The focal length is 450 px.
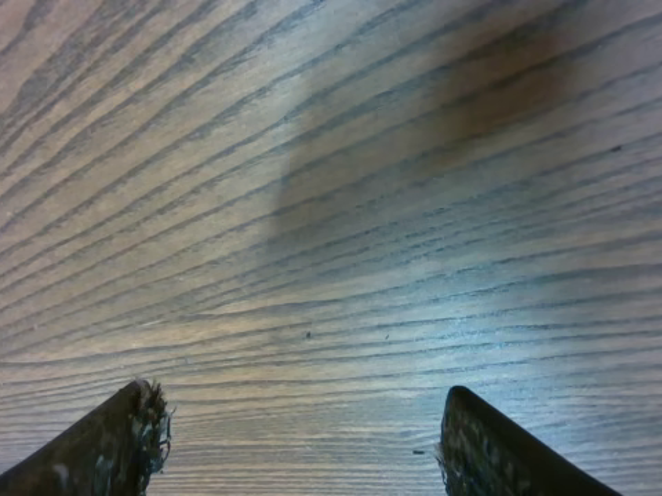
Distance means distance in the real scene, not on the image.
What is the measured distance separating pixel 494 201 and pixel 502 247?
1.5 cm

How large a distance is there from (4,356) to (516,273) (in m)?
0.24

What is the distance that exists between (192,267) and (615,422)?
0.16 m

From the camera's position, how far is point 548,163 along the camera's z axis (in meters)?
0.12

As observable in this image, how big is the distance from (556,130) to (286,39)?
0.249 feet

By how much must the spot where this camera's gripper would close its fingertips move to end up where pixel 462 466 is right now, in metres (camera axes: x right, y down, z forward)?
(0.030, 0.007, -0.008)

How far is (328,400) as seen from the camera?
18.2 centimetres

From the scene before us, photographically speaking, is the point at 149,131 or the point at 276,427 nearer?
the point at 149,131

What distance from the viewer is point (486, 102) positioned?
0.12 metres

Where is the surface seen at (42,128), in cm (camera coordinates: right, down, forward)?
(-10.4, -4.3, 15.4)

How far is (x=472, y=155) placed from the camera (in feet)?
0.41

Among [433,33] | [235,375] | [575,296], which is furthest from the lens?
[235,375]

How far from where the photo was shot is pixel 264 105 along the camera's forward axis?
0.434 ft

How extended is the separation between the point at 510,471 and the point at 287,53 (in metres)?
0.11

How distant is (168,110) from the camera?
0.14 metres

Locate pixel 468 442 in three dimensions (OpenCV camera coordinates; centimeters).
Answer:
(2.5, 3.5, 8.2)

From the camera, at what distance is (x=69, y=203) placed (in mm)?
166

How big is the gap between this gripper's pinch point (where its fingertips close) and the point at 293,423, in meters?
0.11

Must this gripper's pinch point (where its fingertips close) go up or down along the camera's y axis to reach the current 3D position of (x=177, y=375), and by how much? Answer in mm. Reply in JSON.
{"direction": "down", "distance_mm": 23}

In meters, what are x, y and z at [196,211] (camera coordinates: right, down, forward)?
(-0.047, -0.013, 0.155)

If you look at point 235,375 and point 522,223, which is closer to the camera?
point 522,223

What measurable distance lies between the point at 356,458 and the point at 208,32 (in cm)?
17.4

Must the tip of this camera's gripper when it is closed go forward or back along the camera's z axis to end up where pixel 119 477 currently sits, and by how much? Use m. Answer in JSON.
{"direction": "back", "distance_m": 0.021}

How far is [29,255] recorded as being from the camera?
18.4 centimetres

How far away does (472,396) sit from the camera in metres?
0.09

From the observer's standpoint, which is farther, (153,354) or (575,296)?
(153,354)

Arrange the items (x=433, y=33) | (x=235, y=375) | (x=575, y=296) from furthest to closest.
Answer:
(x=235, y=375) → (x=575, y=296) → (x=433, y=33)
